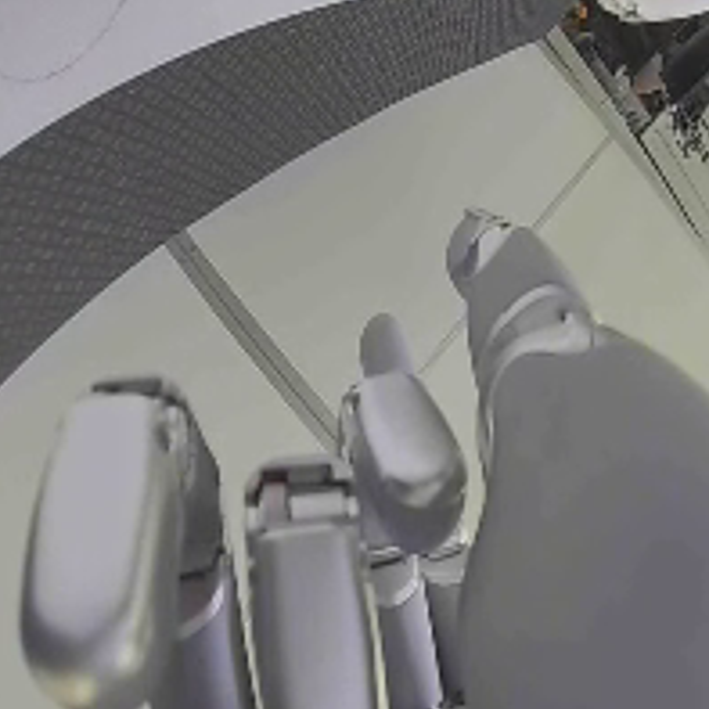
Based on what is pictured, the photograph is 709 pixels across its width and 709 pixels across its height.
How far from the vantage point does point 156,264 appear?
1031 millimetres

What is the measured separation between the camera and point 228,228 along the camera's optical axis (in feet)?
3.547

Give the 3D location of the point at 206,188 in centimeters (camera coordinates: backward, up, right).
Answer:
(-34.9, 9.4, -11.0)

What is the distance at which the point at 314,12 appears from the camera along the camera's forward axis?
284 millimetres

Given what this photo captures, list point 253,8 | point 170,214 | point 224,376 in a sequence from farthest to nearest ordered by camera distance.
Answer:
point 224,376 > point 170,214 > point 253,8

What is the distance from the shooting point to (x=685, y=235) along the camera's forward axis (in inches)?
36.48

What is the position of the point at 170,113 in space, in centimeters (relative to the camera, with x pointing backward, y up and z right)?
(-26.5, 10.7, -10.9)

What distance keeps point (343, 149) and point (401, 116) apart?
0.459ft

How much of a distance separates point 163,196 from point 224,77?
0.247 feet

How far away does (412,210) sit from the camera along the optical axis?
1.073 m

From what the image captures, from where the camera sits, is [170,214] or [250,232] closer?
[170,214]

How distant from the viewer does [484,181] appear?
3.446 feet

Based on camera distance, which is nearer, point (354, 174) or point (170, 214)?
point (170, 214)

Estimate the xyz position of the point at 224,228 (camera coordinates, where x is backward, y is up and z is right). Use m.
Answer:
(-1.080, 0.220, -0.293)

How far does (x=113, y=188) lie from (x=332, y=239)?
2.727 feet

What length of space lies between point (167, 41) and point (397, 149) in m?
0.904

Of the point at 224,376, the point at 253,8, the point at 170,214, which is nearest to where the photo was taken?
the point at 253,8

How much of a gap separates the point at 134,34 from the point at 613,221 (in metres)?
1.043

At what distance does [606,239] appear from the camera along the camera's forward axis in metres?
0.984

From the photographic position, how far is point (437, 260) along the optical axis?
3.507 feet

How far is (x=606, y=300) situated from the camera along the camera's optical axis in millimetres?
979

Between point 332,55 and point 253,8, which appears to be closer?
point 253,8

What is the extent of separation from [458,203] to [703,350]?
645 millimetres
